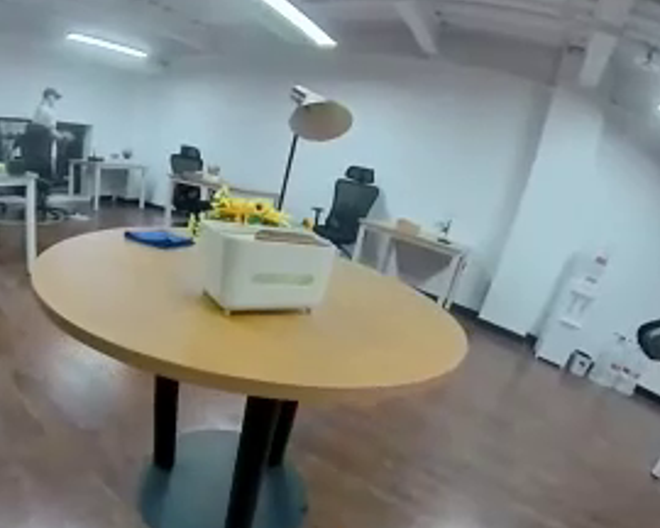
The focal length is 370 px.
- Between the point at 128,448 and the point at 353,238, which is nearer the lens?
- It's the point at 128,448.
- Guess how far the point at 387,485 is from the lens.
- 1.21 m or so.
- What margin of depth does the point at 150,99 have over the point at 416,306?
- About 4.63 m further away.
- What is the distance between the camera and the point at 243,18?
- Maybe 4.27 m.
